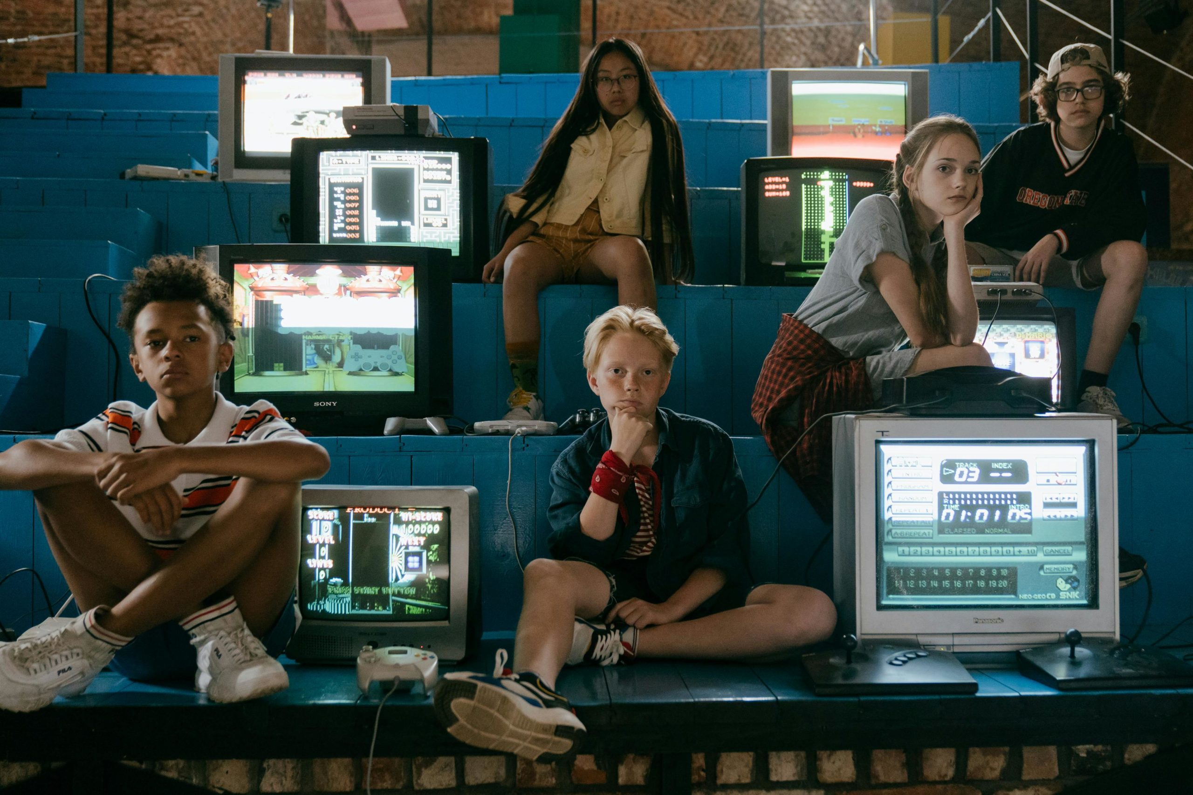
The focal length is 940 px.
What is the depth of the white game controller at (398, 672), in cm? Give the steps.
Edge pixels: (356, 669), (437, 669)
Physical size: about 16.3 cm
Size in pixels = 437 - 356 = 81 px
Distance = focal length * physical size / size in pixels = 940 * 16.3 / 81 = 189.2 cm
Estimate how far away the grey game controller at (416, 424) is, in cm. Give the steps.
Edge pixels: (384, 426), (448, 427)
Physical size: about 17.7 cm
Size in pixels = sqrt((448 - 384)^2 + (427 - 426)^2) = 64 px
Distance = focal length * physical size / size in pixels = 940 * 17.7 / 64 = 260.0 cm
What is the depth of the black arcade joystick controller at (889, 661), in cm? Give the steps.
Edge pixels: (803, 666), (963, 666)
Physical size: about 33.4 cm
Size in pixels = 963 - 803 = 160 px
Distance = focal length * physical size / size in pixels = 940 * 33.4 / 160 = 196.2 cm
